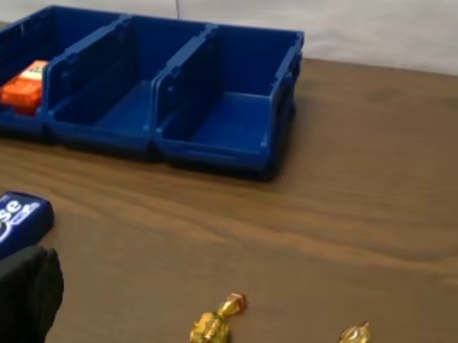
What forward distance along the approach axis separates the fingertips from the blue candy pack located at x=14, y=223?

approximately 6.1 inches

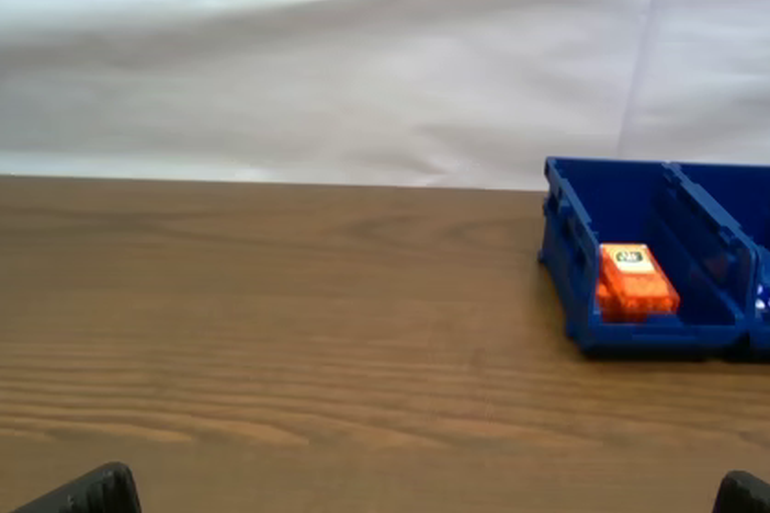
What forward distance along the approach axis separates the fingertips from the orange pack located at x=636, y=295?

approximately 10.7 inches

